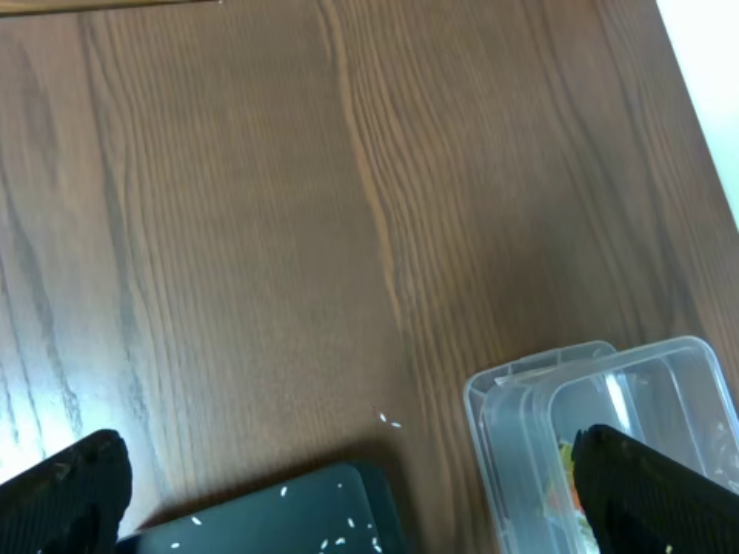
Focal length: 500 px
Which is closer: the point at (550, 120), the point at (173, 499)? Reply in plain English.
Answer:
The point at (173, 499), I think.
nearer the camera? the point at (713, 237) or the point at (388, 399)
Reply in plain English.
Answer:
Closer: the point at (388, 399)
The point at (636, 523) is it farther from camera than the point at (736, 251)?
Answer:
No.
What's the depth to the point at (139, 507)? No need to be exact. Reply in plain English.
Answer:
That's 33 centimetres.
